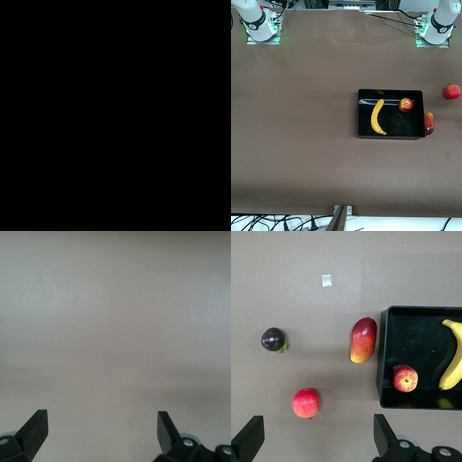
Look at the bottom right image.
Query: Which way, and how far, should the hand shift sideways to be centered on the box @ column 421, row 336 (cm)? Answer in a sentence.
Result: The left/right gap between the gripper fingers and the box @ column 421, row 336 measures 25.4 cm right.
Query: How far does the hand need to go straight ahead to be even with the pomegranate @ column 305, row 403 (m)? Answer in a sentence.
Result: The remaining forward travel before the fingers are even with the pomegranate @ column 305, row 403 is 0.315 m.
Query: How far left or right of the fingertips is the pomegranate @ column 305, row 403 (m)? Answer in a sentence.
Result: With respect to the gripper tips, the lateral displacement of the pomegranate @ column 305, row 403 is 0.058 m left.
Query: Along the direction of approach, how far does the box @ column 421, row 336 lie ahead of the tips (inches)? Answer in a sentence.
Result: The forward distance from the fingertips along the approach axis to the box @ column 421, row 336 is 13.6 in.
